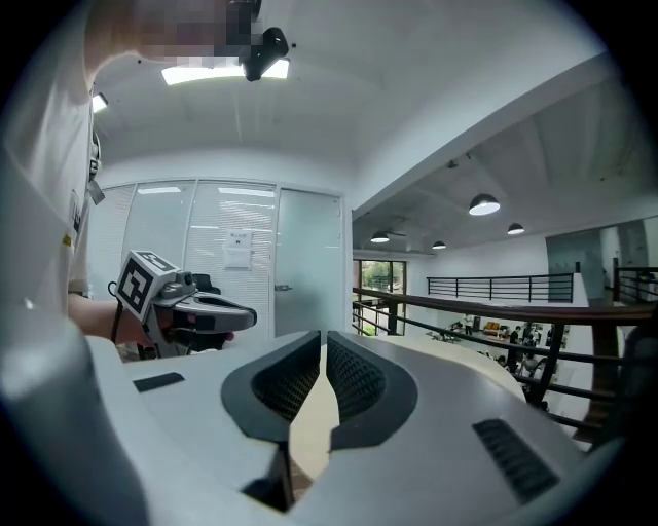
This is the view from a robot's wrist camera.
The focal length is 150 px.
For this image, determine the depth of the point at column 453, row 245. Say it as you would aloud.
Five hundred sixty-three centimetres.
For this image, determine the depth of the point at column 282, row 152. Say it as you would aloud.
One hundred ninety-eight centimetres.
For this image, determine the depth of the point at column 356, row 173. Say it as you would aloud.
Two hundred twenty-seven centimetres.
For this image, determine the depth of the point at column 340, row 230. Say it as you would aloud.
Two hundred twenty-two centimetres.
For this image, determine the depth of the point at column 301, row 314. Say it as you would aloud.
One hundred ninety-five centimetres.
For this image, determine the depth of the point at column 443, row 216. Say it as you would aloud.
Five hundred five centimetres.
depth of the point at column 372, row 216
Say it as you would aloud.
Five hundred twenty-seven centimetres.
